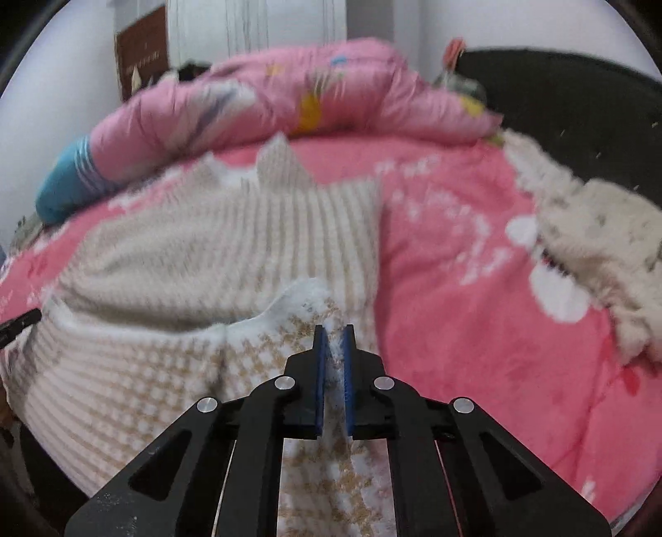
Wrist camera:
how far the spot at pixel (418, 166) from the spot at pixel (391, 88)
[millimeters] Around 340 millimeters, point to point.
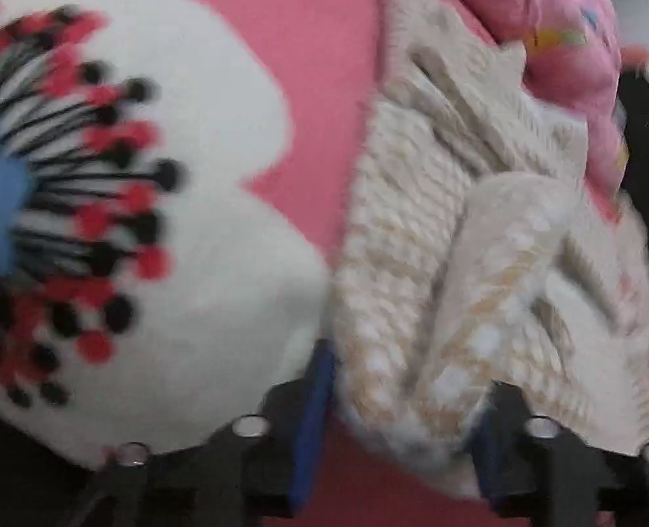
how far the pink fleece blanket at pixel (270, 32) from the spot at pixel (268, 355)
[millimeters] Around 139 millimeters, point to point.
